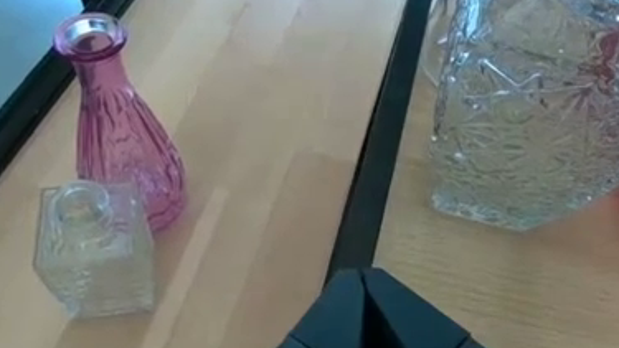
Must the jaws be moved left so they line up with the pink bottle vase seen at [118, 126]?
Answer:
Yep.
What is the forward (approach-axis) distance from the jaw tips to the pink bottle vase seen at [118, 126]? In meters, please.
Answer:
0.200 meters.
